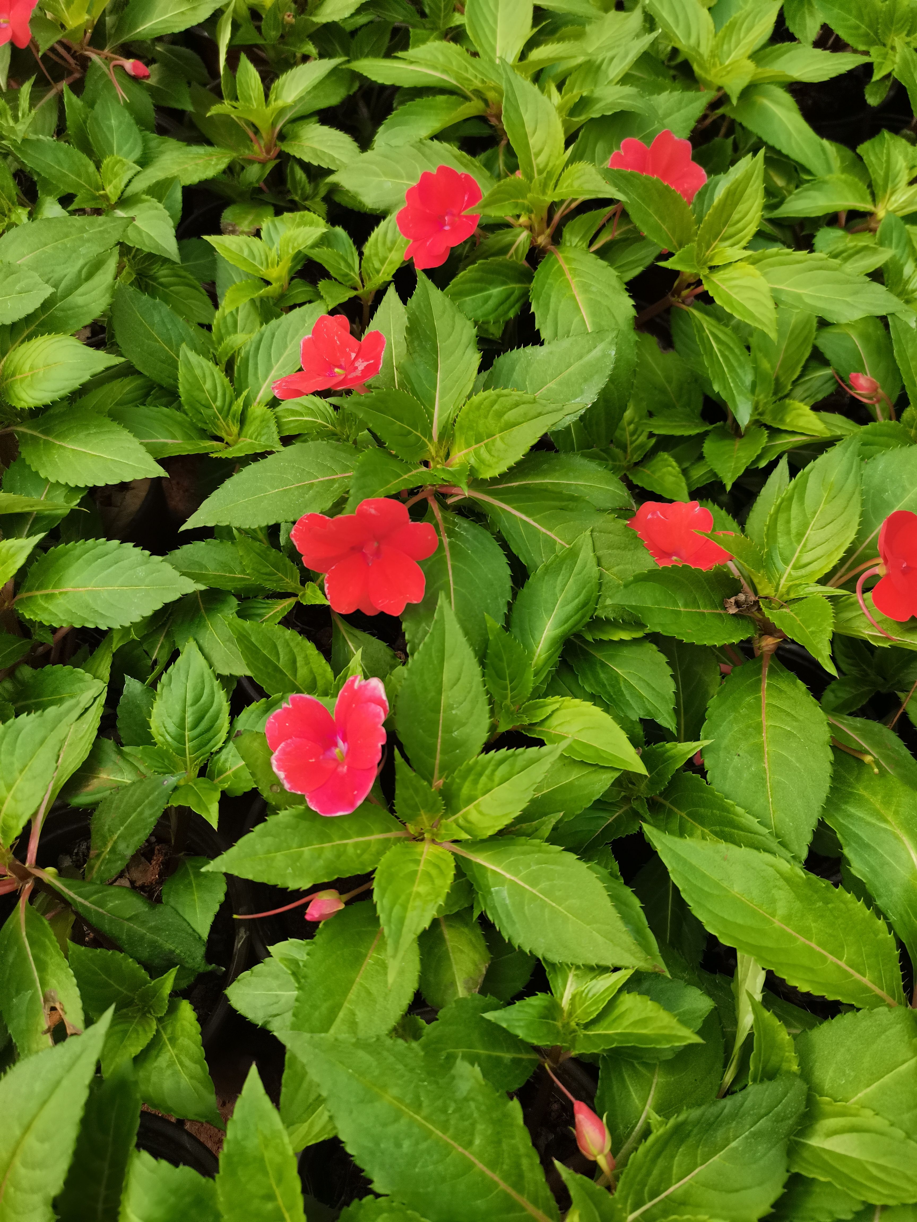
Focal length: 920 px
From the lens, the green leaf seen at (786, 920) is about 32.3 centimeters away.
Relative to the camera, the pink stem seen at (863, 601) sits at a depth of 37.5 centimeters.
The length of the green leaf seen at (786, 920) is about 10.5 centimeters.
